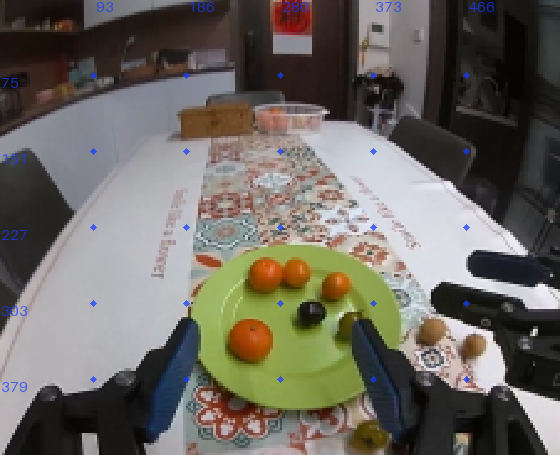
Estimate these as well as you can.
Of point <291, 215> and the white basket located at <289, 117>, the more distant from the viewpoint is the white basket located at <289, 117>.
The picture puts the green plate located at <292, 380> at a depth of 0.224 m.
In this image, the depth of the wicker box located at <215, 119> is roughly 0.914 m.
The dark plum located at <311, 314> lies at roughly 0.273 m from the camera.
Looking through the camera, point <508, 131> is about 1.835 m away.
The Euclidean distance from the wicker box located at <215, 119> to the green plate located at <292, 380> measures 0.884 m.
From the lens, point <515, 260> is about 0.133 m away.
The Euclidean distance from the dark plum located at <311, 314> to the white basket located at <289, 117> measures 0.771 m.
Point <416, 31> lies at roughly 1.506 m from the camera.
